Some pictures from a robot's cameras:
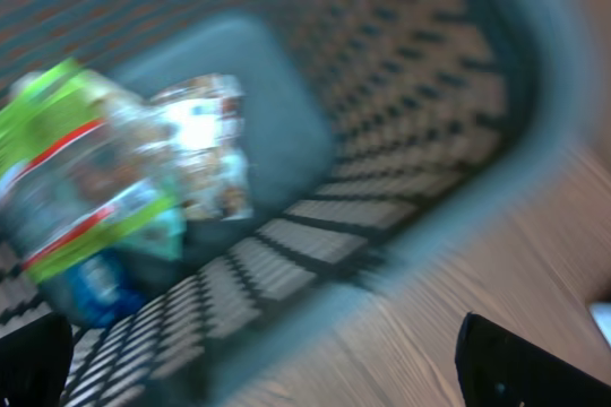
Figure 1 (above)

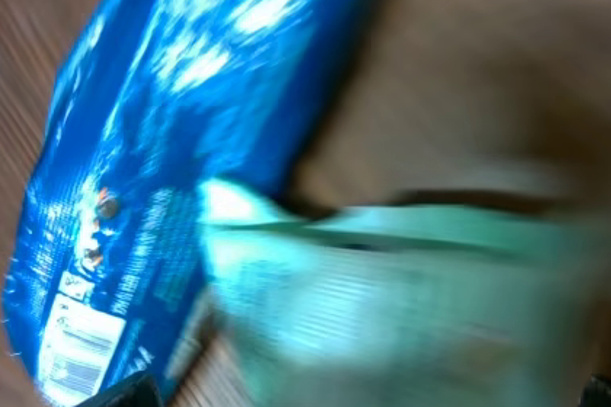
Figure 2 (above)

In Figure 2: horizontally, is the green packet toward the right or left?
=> Right.
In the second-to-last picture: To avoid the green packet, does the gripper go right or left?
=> Right.
